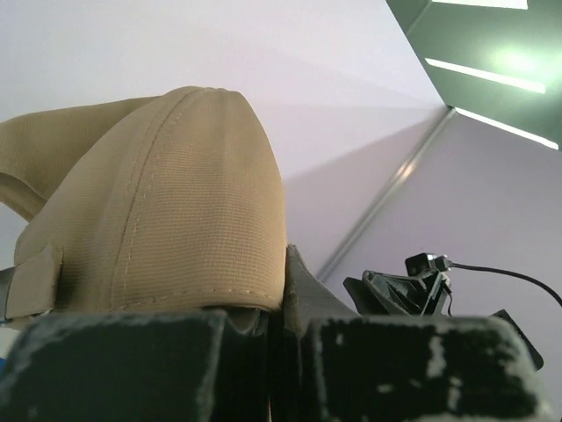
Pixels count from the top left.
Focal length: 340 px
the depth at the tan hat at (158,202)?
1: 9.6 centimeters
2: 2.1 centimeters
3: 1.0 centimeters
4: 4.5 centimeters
1
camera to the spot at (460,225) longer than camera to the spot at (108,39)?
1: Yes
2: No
1
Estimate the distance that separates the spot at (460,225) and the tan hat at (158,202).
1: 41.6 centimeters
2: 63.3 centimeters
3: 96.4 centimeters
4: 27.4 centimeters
3
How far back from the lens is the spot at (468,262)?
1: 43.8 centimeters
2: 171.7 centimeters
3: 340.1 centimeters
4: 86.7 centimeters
4
